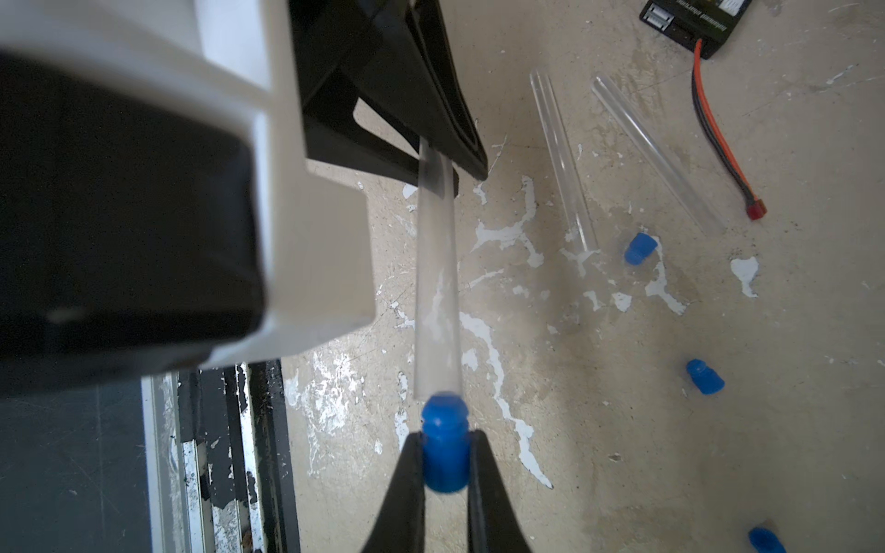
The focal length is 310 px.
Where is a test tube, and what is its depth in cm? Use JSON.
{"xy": [579, 221], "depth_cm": 25.2}
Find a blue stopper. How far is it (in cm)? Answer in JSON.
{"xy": [447, 431], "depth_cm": 8.4}
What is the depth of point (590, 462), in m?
0.236
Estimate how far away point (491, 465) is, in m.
0.079
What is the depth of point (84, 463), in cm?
24.9
